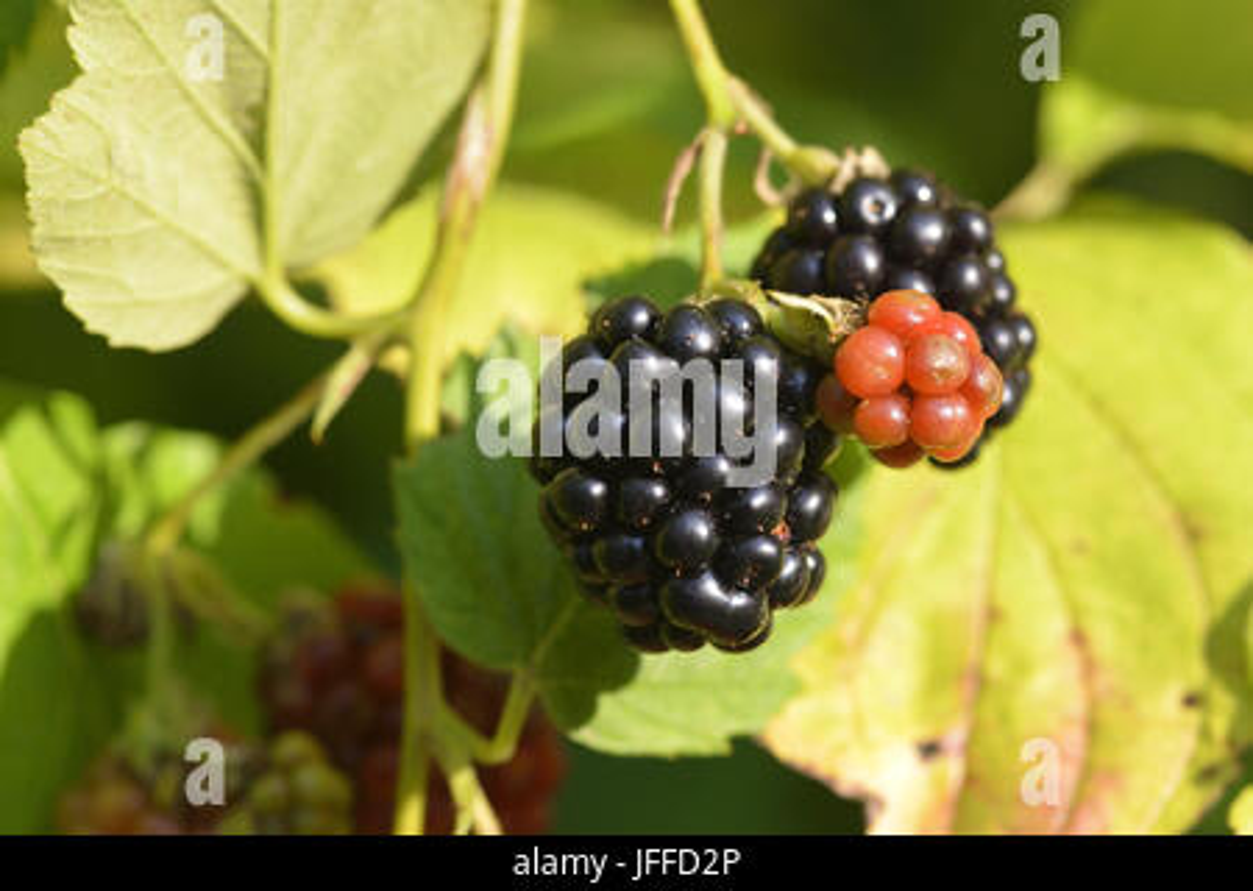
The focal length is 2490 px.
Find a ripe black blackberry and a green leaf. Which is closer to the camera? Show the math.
Ripe black blackberry: pixel (689, 477), depth ≈ 16.0 cm
Green leaf: pixel (558, 625), depth ≈ 18.4 cm
Depths: 16.0 < 18.4
Answer: ripe black blackberry
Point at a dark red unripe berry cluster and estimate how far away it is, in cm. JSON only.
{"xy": [371, 708], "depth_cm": 20.1}
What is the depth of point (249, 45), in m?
0.180
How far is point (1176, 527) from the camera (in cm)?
20.7
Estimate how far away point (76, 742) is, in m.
0.208
